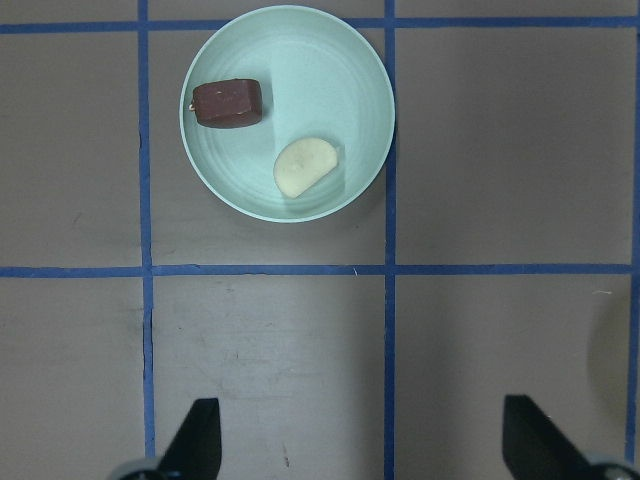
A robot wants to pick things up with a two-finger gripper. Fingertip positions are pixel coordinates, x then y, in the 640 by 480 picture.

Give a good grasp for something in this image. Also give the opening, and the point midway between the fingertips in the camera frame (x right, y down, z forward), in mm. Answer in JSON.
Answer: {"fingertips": [[226, 77], [233, 139]], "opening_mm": 54, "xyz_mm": [-84, -115, 408]}

